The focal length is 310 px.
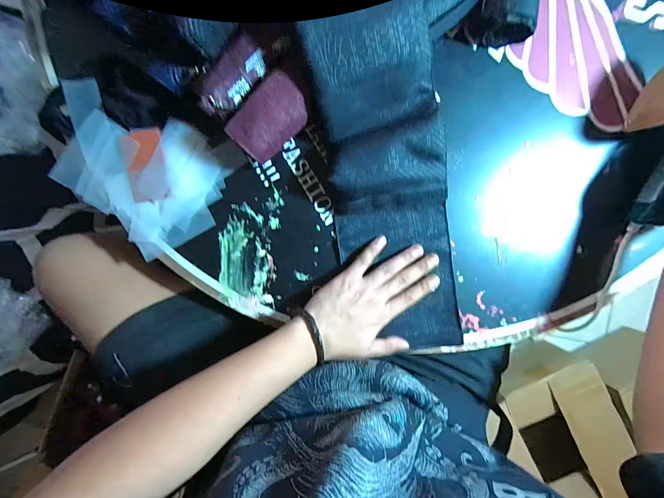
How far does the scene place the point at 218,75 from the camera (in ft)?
1.117

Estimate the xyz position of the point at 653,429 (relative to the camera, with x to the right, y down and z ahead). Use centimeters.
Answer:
(29.0, 16.2, 28.3)

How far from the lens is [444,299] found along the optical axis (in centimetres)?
40.0

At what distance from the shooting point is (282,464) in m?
0.264

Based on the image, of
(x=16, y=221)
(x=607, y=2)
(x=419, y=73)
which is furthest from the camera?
(x=16, y=221)

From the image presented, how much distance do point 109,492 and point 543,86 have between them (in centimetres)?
59.0

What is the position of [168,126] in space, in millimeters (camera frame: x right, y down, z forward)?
(-206, -155, 395)

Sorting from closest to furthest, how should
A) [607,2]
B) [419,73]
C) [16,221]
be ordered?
[419,73] < [607,2] < [16,221]

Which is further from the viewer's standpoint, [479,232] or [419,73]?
[479,232]

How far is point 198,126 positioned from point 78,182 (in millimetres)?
174

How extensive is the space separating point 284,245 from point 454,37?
1.100 ft

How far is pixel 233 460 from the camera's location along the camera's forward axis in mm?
271

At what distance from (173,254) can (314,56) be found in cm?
29.3

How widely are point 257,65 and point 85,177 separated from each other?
0.265 m

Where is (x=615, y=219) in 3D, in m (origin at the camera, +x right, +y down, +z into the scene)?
(0.351, -0.036, 0.388)

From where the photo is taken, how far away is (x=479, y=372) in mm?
413

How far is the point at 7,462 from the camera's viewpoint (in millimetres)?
840

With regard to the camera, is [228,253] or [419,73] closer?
[419,73]

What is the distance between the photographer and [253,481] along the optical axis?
0.244 metres

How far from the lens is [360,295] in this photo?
37.5 cm

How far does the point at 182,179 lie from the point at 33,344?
63.8 cm

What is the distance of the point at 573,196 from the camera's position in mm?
398

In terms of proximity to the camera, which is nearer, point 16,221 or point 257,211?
point 257,211
